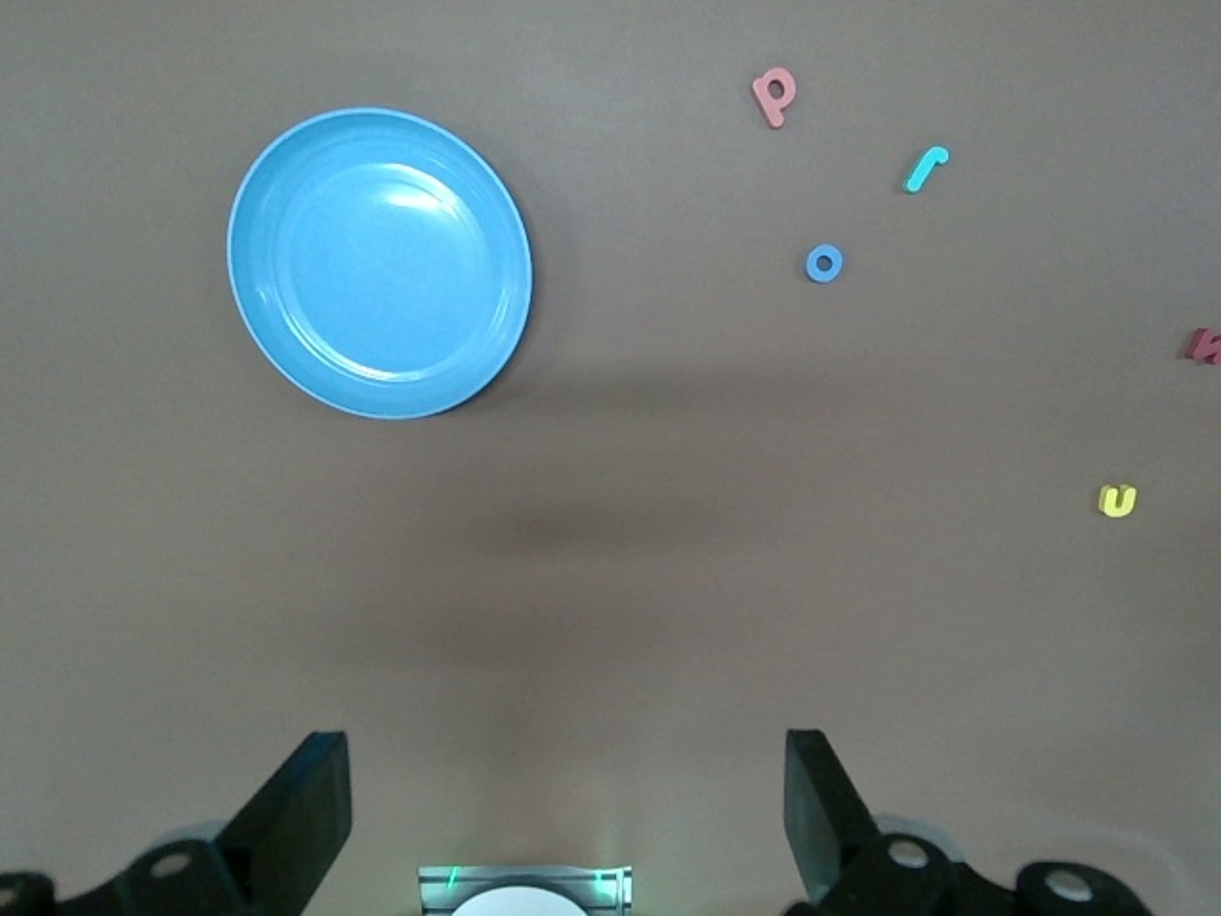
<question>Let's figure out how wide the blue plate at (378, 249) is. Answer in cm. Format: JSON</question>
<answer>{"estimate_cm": 19.5}</answer>
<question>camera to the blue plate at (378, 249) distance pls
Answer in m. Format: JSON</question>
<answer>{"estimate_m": 0.495}</answer>
